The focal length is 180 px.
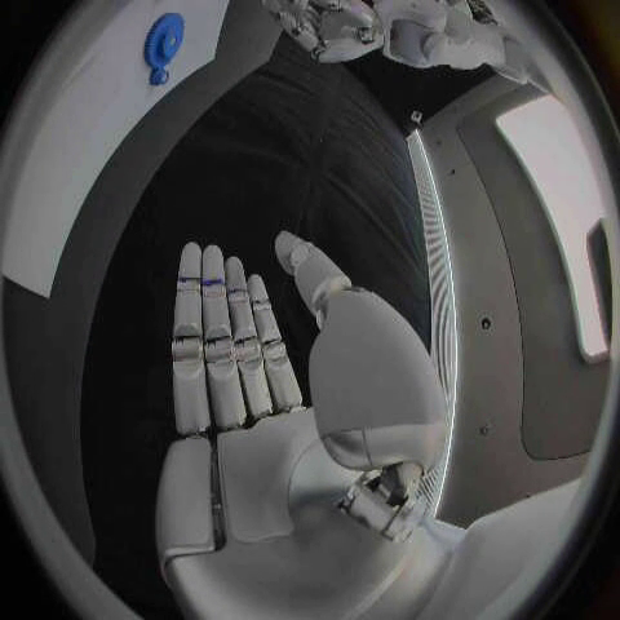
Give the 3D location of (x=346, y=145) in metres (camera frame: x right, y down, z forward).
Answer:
(0.325, -1.020, 1.095)

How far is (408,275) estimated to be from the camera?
50.54 inches

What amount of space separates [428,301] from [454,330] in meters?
0.34

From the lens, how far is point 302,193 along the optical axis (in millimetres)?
813

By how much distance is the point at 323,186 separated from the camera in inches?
35.26

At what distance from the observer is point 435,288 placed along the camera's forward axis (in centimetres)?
145.4

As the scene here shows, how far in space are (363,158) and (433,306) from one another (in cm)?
127.1

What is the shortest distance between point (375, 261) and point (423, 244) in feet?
3.48

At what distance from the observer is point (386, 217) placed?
1.22 m

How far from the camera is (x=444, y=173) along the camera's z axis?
1572 mm

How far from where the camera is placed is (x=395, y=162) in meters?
1.61

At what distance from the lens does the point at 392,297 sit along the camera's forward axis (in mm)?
1093

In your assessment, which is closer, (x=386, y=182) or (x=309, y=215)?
(x=309, y=215)

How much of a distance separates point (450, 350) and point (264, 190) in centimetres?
178.7

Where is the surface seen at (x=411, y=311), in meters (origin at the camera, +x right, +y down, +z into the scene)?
(0.847, 0.017, 1.229)

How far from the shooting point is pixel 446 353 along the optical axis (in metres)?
1.27

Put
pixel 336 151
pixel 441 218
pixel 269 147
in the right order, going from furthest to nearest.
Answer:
pixel 441 218
pixel 336 151
pixel 269 147

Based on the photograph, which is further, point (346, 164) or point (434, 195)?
point (434, 195)

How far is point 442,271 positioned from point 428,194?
94.5cm

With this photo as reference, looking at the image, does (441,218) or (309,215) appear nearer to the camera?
(309,215)

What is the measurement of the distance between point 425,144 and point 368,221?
2.32 metres

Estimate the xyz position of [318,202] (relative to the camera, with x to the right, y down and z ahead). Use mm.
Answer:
(72, -459, 858)

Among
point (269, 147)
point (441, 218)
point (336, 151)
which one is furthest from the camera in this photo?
point (441, 218)
